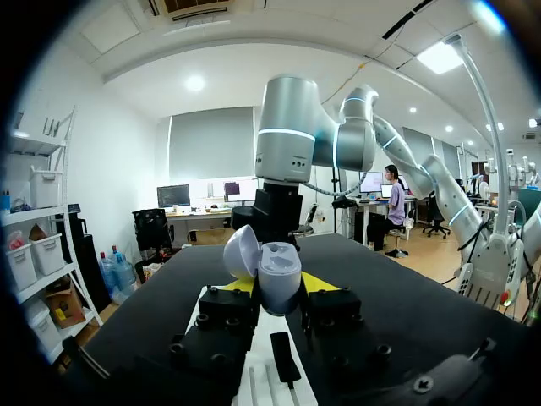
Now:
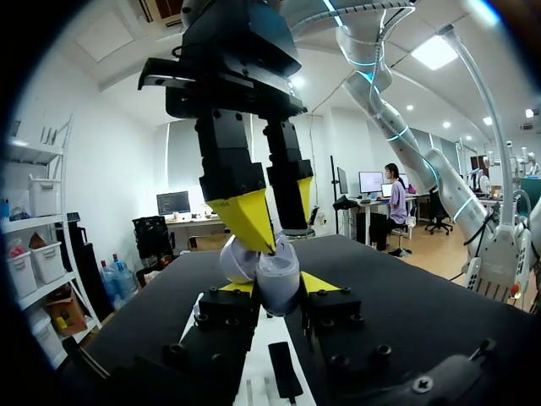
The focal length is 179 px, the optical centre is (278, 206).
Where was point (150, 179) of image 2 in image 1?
[151, 172]
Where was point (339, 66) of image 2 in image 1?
[344, 66]
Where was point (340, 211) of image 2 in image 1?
[339, 210]
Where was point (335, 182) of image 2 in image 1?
[335, 180]
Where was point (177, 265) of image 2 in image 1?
[178, 259]
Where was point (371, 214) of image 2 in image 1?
[369, 214]
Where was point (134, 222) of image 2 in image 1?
[134, 214]
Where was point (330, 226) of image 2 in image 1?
[329, 224]
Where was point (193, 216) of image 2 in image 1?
[193, 209]
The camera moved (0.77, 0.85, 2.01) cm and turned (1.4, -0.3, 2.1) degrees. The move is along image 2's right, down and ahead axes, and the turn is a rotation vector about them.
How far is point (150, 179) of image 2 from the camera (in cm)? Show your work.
Same point in image 1: (151, 172)
Lens distortion: too large to triangulate
Depth ≈ 246.2 cm
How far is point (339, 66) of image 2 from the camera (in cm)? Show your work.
Same point in image 1: (344, 66)
Lens distortion: too large to triangulate
Depth ≈ 164.6 cm
